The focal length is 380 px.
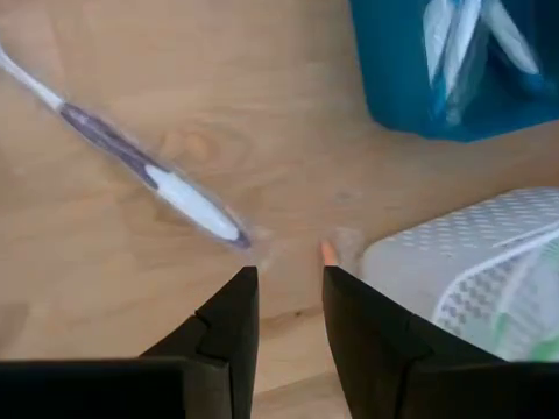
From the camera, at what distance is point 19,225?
174 mm

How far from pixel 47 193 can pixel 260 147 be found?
0.110 m

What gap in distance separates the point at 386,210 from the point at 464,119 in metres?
0.065

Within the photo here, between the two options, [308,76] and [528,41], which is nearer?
[308,76]

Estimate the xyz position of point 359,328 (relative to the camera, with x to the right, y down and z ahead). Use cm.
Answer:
(1.6, 2.4, 7.8)

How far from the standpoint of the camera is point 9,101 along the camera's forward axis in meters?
0.164

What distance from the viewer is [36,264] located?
0.179 meters

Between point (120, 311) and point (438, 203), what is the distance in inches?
7.79

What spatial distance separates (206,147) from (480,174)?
0.172 meters

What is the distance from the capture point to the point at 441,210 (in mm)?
244

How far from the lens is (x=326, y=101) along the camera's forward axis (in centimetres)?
21.3

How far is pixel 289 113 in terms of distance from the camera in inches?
8.22

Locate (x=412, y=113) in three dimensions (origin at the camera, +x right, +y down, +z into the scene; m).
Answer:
(0.064, -0.047, 0.188)

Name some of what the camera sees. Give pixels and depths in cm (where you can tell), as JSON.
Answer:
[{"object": "white tray", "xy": [494, 279]}, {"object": "purple-and-white toothbrush", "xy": [99, 133], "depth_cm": 17.4}]

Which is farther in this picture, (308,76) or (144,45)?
(308,76)

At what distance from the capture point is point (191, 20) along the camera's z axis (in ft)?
0.612

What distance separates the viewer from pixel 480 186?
247mm

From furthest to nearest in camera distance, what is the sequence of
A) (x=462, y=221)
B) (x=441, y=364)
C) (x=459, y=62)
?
(x=462, y=221)
(x=459, y=62)
(x=441, y=364)
